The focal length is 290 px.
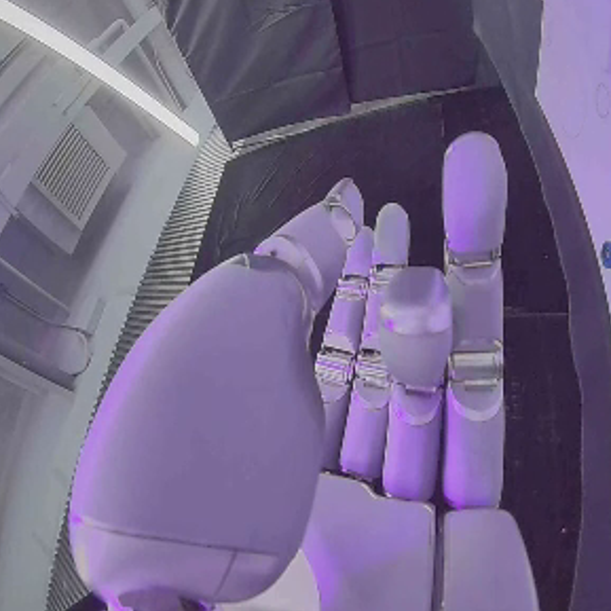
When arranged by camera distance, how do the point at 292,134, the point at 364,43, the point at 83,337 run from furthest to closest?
the point at 83,337
the point at 292,134
the point at 364,43

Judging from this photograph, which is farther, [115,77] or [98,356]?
[98,356]

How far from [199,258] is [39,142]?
1133 millimetres

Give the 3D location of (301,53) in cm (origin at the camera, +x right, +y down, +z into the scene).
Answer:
(-0.4, -82.3, 100.6)

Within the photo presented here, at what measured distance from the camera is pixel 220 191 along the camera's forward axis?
1.29 m

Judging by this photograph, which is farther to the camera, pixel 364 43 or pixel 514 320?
pixel 364 43

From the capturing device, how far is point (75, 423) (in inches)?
51.39

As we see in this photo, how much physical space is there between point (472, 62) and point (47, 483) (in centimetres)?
267.1

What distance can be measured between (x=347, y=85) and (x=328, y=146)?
0.806ft

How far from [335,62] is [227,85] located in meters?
0.50

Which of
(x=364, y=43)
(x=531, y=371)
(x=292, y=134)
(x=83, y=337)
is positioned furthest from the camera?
(x=83, y=337)

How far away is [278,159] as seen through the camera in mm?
1216

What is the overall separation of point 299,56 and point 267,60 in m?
0.14

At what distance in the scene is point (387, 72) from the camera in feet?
3.33

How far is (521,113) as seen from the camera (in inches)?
12.75

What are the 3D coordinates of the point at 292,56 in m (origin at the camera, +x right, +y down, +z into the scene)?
(-0.039, -0.823, 1.016)

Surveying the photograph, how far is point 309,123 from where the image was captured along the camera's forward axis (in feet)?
4.06

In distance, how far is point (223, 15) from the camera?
36.02 inches

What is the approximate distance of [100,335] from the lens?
153.7 cm

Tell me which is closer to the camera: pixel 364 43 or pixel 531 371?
pixel 531 371

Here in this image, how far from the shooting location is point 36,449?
3.863 ft

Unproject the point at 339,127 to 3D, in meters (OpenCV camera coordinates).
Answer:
(0.152, -0.611, 1.146)

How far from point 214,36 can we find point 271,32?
25.7cm
